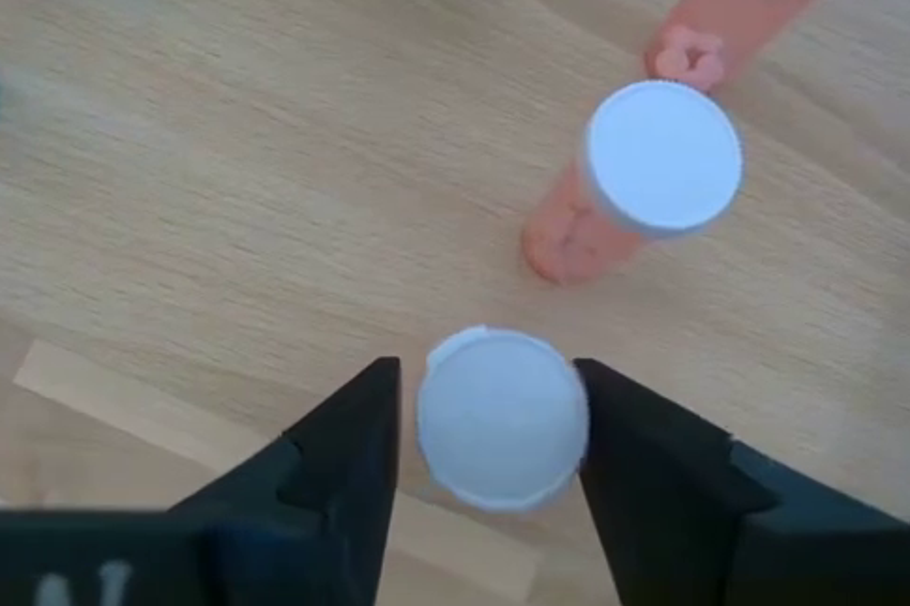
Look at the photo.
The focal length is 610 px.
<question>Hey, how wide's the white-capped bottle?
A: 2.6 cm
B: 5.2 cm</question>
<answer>A: 2.6 cm</answer>
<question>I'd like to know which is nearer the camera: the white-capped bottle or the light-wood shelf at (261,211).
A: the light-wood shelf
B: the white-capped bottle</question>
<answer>B: the white-capped bottle</answer>
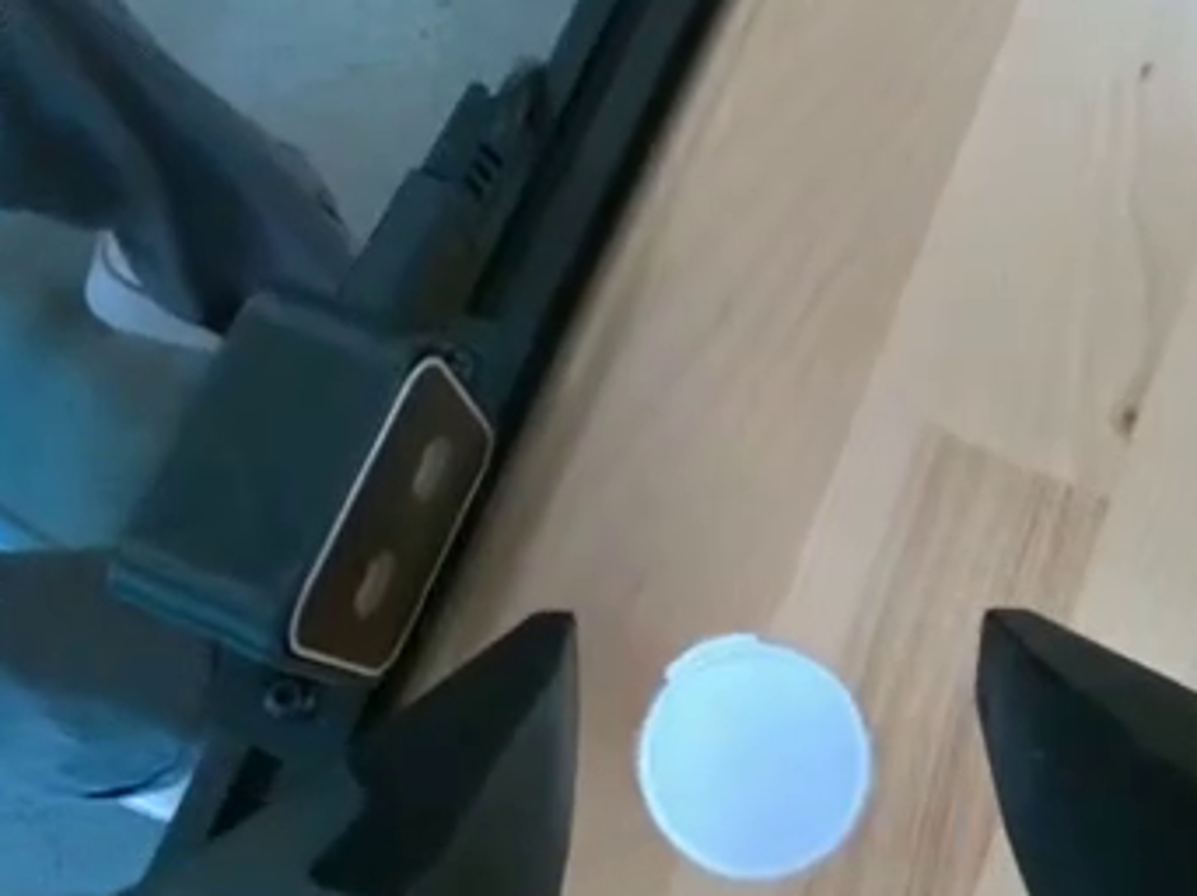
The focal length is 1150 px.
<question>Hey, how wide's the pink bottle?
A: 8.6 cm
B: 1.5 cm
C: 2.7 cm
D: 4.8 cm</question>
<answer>C: 2.7 cm</answer>
